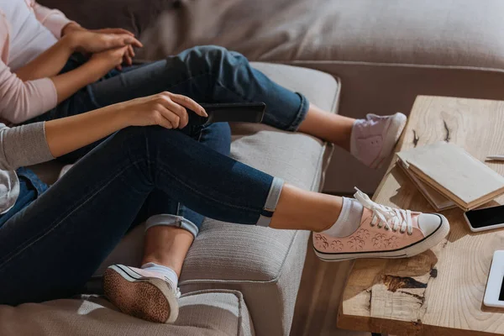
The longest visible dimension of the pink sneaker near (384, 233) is 0.26 m.
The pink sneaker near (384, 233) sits 1.86 m from the camera.
